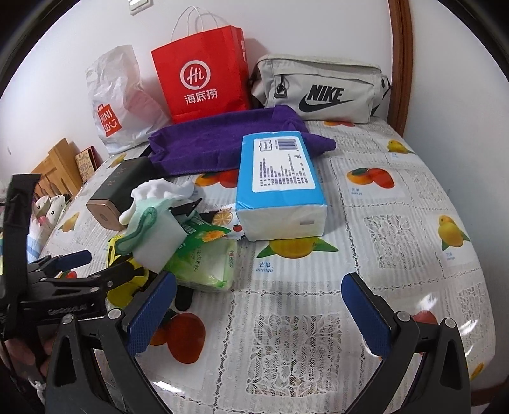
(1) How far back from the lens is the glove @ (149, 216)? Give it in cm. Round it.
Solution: about 14 cm
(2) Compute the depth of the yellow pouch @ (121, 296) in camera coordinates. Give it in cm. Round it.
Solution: about 16 cm
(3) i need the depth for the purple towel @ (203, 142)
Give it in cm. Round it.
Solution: about 41 cm
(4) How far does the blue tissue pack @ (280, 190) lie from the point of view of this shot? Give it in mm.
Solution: about 192 mm
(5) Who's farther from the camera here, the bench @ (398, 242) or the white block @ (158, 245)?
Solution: the bench
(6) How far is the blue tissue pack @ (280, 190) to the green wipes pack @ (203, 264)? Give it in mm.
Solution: about 103 mm
